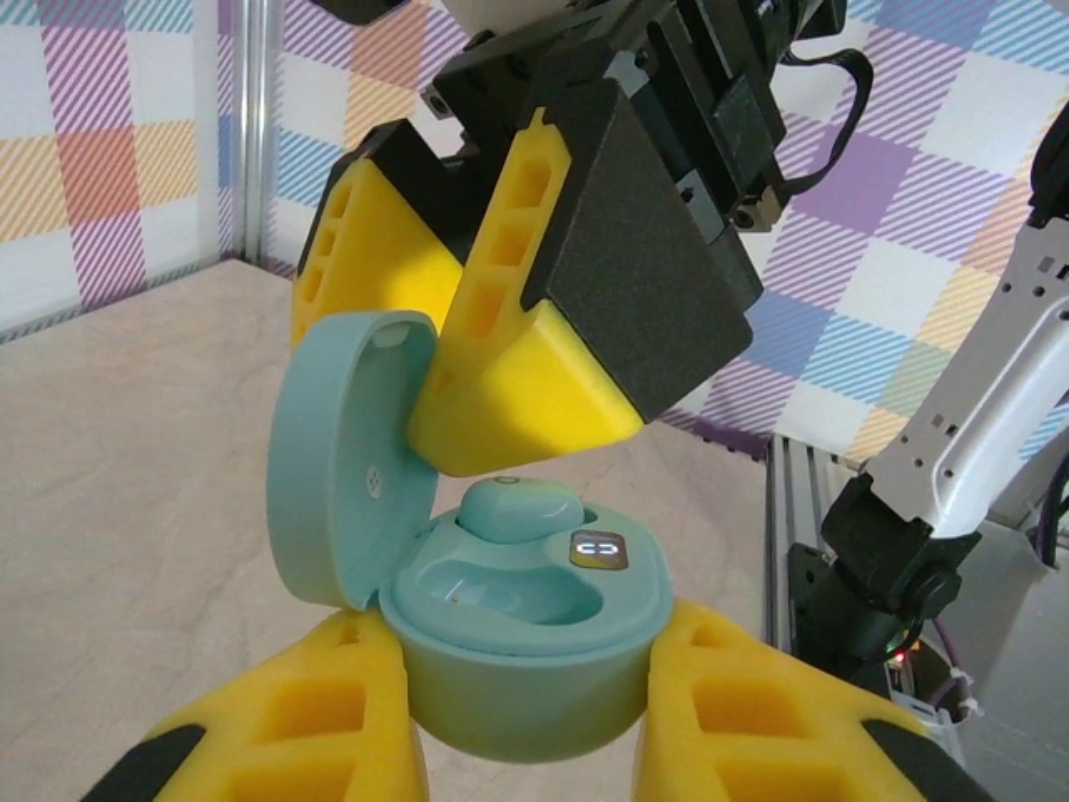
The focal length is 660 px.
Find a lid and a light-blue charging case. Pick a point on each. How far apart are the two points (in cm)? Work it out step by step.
Lid: pixel (351, 493), depth ~ 8.6 cm
Light-blue charging case: pixel (513, 647), depth ~ 7.2 cm
Difference across the image ~ 2.6 cm
Depth difference = 8.6 - 7.2 = 1.4 cm
Distance = sqrt(difference across the image**2 + depth difference**2) = sqrt(2.6**2 + 1.4**2) = 3.0 cm
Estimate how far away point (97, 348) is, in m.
0.62
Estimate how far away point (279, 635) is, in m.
0.41
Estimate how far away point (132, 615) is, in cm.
40.0
